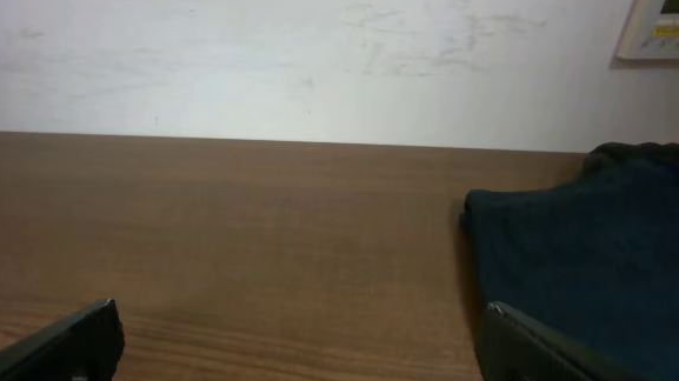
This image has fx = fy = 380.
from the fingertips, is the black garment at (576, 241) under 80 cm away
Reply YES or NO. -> YES
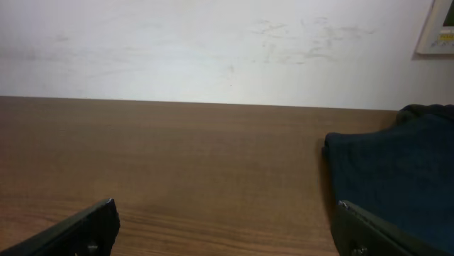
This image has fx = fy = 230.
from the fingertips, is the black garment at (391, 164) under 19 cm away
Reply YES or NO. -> NO
